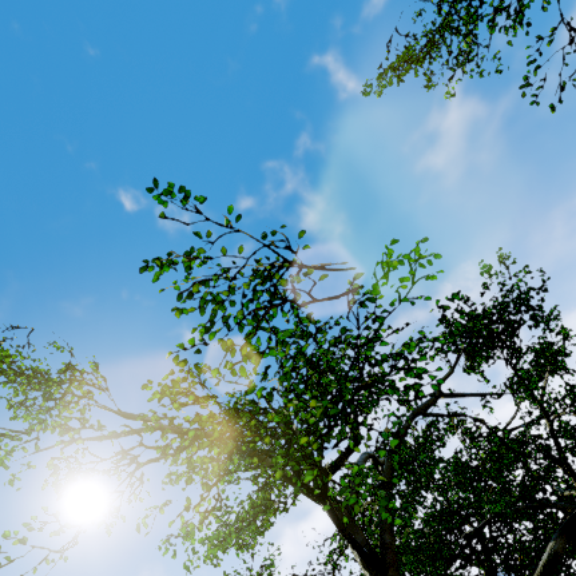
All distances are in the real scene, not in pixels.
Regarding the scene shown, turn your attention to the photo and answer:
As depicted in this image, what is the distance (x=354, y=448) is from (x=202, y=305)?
10.9 feet

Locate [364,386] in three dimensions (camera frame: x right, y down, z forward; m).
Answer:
(1.06, 1.43, 5.94)

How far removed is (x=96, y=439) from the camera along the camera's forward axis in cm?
785

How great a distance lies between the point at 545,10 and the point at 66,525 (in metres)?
22.6

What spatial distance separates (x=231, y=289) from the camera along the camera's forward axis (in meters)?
5.22

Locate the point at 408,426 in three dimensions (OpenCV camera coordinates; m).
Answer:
(2.50, 2.97, 8.80)

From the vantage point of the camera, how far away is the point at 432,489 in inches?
799

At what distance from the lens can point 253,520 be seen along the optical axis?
32.1 ft

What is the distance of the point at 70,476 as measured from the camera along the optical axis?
234 inches

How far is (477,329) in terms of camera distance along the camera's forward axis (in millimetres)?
11321

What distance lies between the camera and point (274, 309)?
520cm

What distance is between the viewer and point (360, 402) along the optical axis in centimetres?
617

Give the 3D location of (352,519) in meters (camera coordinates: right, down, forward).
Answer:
(1.16, 4.24, 7.41)

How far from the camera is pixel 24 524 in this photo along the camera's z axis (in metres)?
6.09
